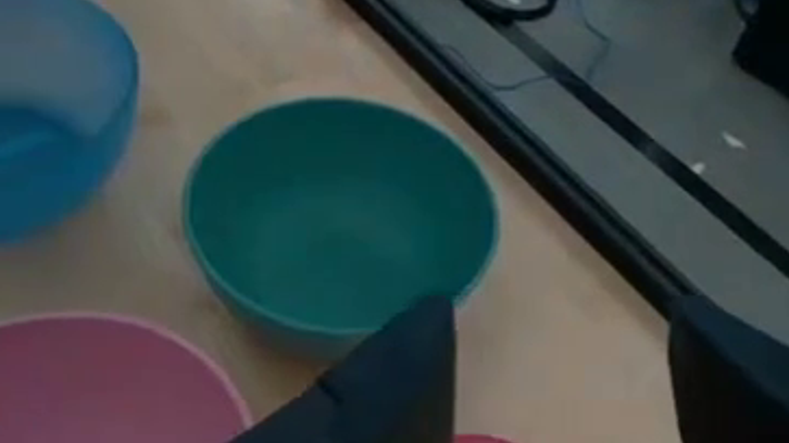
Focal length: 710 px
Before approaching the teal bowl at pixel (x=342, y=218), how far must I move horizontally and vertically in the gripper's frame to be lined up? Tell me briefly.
It's 9.5 centimeters left and 9.6 centimeters down.
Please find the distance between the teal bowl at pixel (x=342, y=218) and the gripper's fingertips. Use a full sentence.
The straight-line distance between the gripper tips and the teal bowl is 31.6 centimeters.
